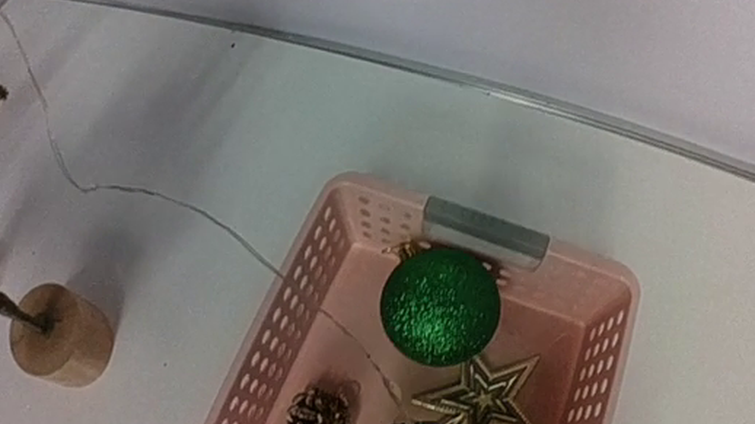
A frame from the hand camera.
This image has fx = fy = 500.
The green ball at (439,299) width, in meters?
Probably around 0.073 meters.
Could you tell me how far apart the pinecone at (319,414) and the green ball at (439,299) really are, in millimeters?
Roughly 103 millimeters.
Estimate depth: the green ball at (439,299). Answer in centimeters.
The camera is 29.2 centimeters from the green ball at (439,299).
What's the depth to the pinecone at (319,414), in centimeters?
It's about 28.2 centimeters away.
